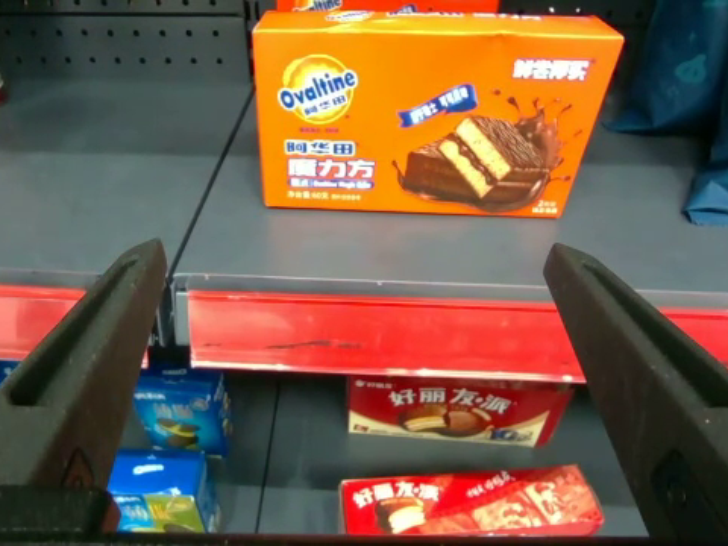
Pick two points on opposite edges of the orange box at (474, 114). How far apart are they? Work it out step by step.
Actual span ≈ 18.1 cm
Endpoints: (257, 108), (595, 118)
Apparent span = √((595 - 257)² + (118 - 108)²) = 338 px
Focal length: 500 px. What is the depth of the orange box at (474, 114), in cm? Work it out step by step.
Distance = focal length × actual span / apparent span = 500 × 18.1 / 338 = 26.8 cm
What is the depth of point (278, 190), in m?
0.30
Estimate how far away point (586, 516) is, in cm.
47.7
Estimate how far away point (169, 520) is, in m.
0.49
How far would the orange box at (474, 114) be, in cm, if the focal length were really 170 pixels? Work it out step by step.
Distance = focal length × actual span / apparent span = 170 × 18.1 / 338 = 9.1 cm
